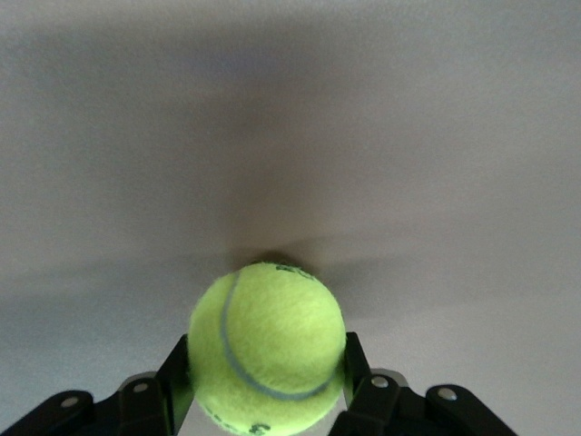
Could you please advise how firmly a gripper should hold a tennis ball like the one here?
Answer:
Firmly, but without crushing it.
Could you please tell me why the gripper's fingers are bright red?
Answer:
They're actually black, not red.
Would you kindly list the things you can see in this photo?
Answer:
There is a yellow-green tennis ball, two black gripper fingers and a plain grey surface.
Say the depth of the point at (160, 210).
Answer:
Depth: 14.2 centimeters.
